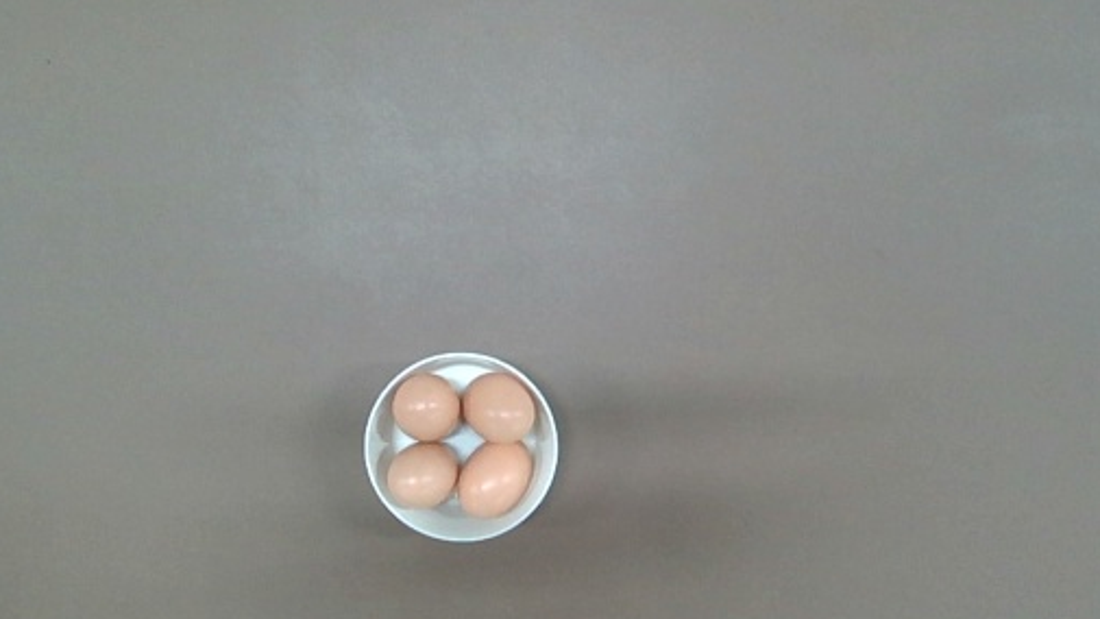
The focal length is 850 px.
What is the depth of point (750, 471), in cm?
57.6
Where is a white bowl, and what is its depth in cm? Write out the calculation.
Pixel: (384, 439)
Opposite edges: (364, 447), (556, 447)
Apparent size = 556 − 364 = 192 px
True size ≈ 12.1 cm
Distance = focal length × true size / apparent size = 850 × 12.1 / 192 = 53.6 cm
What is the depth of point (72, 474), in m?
0.565
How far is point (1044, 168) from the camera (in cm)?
55.6
